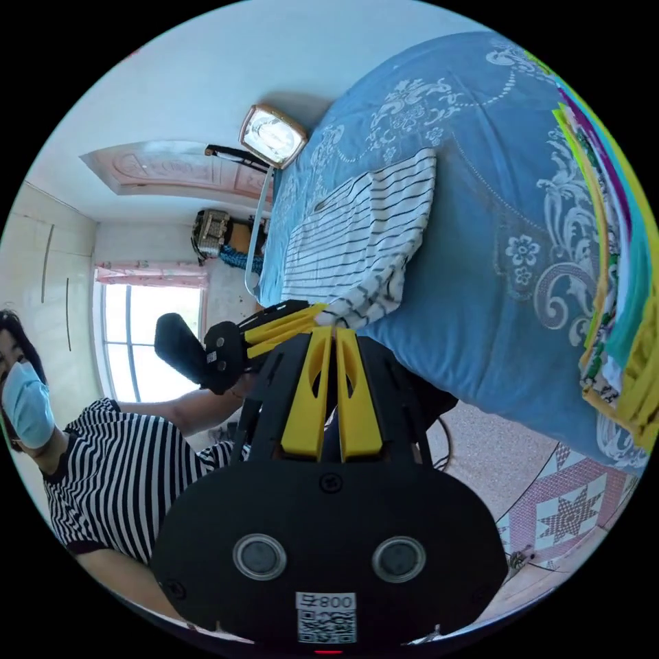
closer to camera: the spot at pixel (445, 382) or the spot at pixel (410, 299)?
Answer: the spot at pixel (445, 382)
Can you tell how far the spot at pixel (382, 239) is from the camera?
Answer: about 347 mm
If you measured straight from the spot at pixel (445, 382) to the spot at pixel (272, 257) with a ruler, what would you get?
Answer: about 1117 mm
